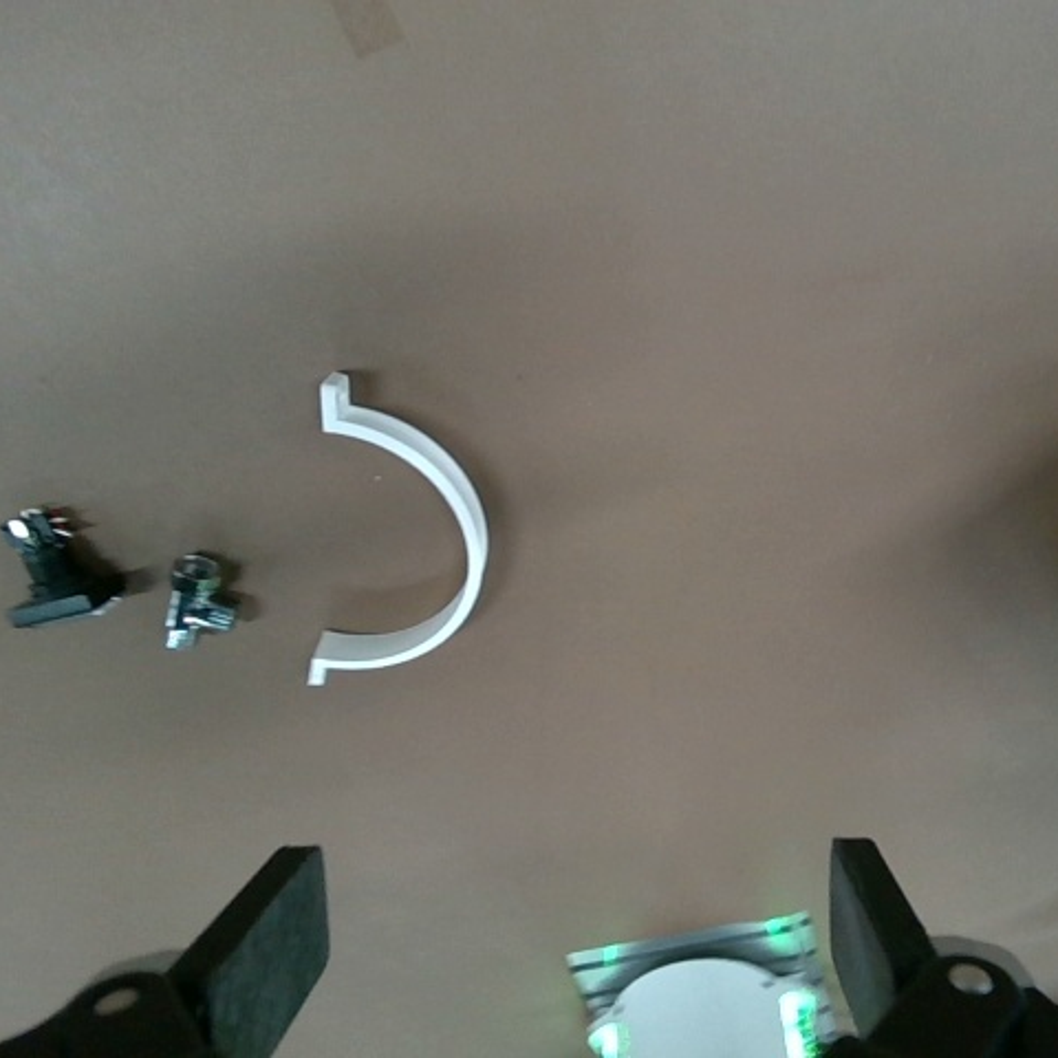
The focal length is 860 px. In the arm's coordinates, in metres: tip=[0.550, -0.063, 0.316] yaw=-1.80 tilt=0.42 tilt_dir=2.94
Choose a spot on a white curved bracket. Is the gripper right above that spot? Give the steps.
White curved bracket: pixel (338, 651)
Spot straight below the gripper: (605, 361)
Error right in the picture ≈ -0.165 m
Error up in the picture ≈ -0.166 m
Picture right, in the arm's axes = (cos(yaw), sin(yaw)) = (cos(-1.80), sin(-1.80)) = (-0.227, -0.974)
Picture up, in the arm's axes = (-sin(yaw), cos(yaw)) = (0.974, -0.227)
Move = error right × picture right + error up × picture up = -0.165 × (-0.227, -0.974) + (-0.166) × (0.974, -0.227) = (-0.124, 0.198) m
Goal = tip + move = (0.550, -0.063) + (-0.124, 0.198) = (0.426, 0.135) m
Length of the move = √((-0.124)² + 0.198²) = 0.234 m
Lined up (within 0.02 m)? 0.234 ≥ 0.02, so no
